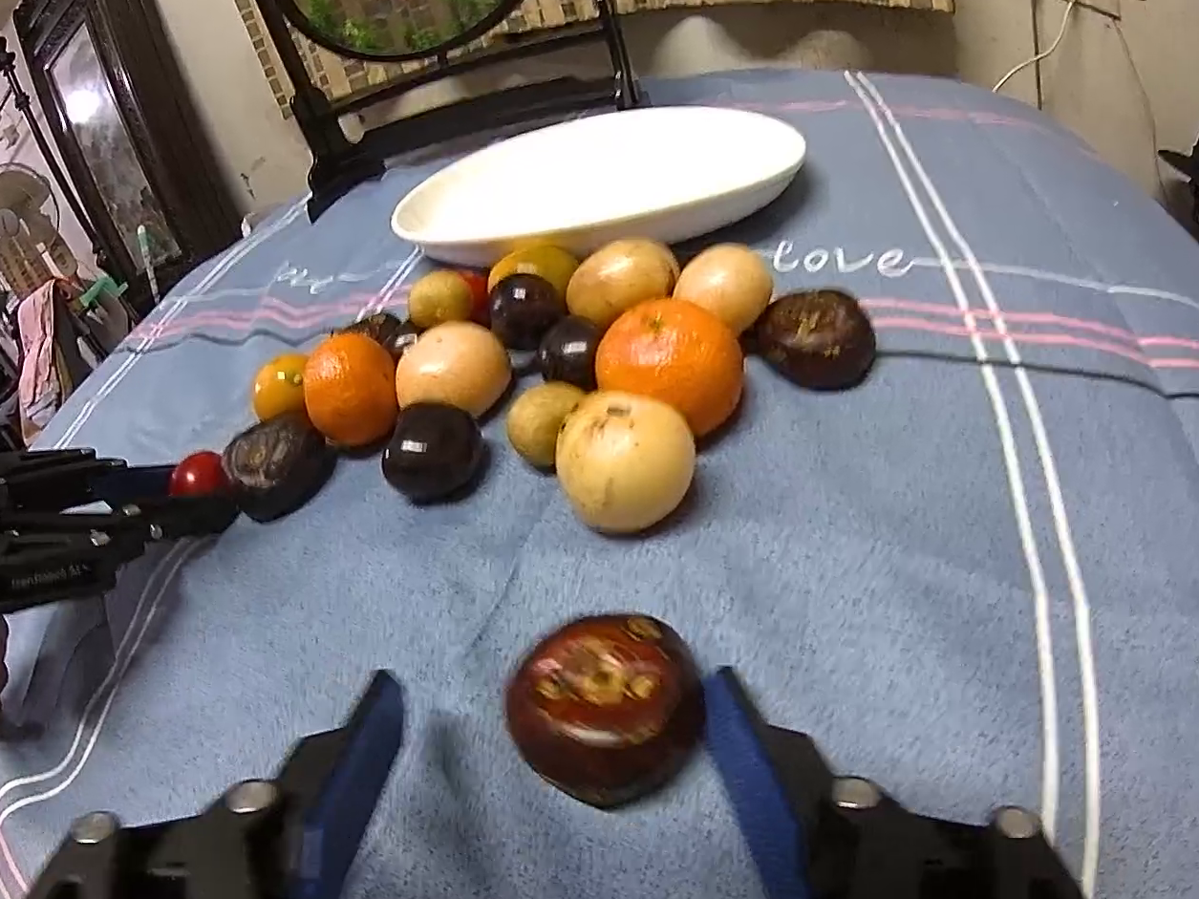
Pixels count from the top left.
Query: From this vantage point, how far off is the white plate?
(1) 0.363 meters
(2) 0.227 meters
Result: 1
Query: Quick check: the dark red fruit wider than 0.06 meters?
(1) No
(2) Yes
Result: 1
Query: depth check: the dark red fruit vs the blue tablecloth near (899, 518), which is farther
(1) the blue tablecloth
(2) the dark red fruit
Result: 1
